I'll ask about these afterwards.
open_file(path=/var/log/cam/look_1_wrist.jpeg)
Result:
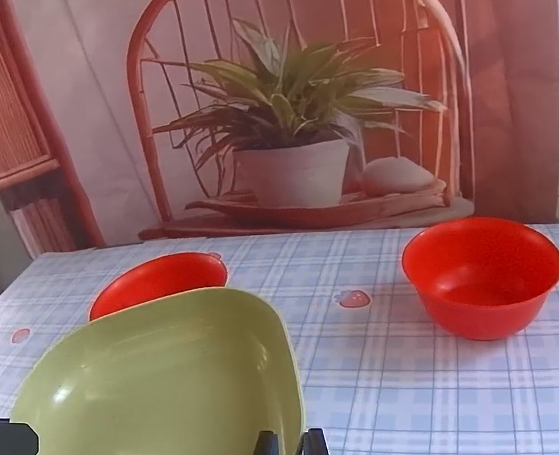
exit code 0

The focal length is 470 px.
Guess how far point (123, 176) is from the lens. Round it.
66 centimeters

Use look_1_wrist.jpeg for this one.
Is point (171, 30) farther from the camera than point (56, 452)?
yes

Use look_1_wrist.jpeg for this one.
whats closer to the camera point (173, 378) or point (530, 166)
point (173, 378)

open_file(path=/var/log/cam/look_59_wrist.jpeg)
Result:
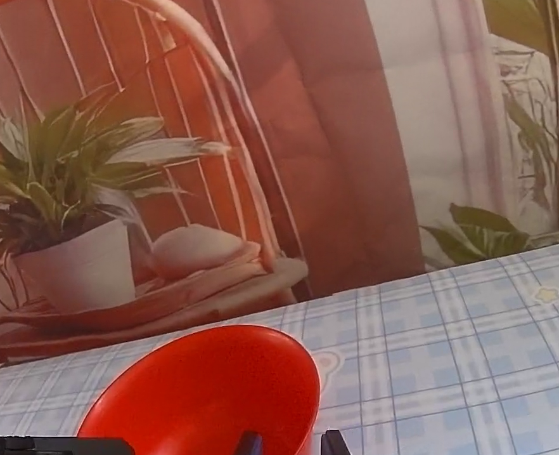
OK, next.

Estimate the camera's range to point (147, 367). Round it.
21 centimeters

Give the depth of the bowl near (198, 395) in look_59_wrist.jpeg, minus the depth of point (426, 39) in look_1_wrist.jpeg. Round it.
-27 centimeters

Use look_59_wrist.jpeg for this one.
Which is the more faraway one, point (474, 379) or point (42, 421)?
point (42, 421)

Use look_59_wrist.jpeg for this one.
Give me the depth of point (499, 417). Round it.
19 centimeters

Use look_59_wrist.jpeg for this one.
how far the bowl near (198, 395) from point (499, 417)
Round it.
14 centimeters

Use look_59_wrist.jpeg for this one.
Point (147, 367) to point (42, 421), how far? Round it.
16 centimeters

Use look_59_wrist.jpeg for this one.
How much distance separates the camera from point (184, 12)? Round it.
35 centimeters

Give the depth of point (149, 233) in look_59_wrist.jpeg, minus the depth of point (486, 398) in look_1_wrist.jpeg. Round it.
18 centimeters

